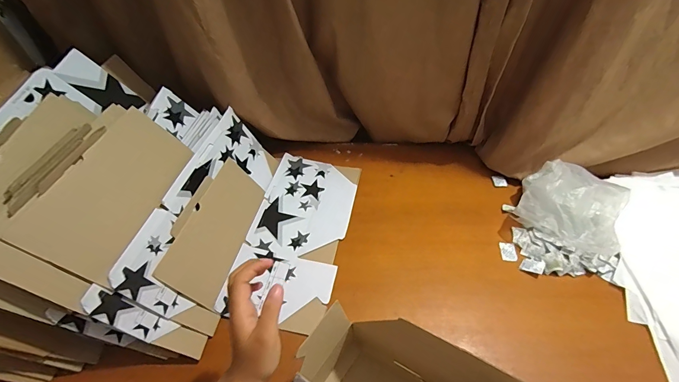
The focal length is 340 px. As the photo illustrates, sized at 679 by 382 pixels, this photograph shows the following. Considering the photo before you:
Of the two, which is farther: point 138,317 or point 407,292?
point 407,292

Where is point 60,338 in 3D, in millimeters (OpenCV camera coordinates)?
(-434, 229, 526)

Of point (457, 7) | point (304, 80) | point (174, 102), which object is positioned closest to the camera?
point (457, 7)

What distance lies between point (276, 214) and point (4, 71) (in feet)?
1.889

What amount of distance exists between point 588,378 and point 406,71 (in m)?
0.633

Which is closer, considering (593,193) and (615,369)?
(615,369)

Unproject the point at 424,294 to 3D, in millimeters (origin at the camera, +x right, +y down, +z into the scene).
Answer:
(160, 195, 640)

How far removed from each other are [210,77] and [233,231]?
0.321m

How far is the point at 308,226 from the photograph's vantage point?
0.735 meters

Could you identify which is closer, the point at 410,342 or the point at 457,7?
the point at 410,342

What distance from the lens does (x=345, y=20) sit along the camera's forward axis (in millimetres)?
633

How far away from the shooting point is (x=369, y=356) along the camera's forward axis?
21.49 inches

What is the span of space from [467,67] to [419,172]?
0.877 feet

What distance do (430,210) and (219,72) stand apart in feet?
1.751

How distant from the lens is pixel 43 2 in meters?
0.622

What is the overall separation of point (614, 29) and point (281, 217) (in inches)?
26.75

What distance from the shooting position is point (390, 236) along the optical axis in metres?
0.721

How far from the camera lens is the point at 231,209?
68.2 cm

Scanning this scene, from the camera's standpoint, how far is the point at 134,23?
69.9cm

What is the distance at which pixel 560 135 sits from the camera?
705mm

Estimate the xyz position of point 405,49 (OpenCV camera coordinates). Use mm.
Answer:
(132, -283, 680)

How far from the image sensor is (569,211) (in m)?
0.620

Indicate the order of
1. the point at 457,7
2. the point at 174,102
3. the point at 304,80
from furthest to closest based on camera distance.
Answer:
the point at 304,80 → the point at 174,102 → the point at 457,7
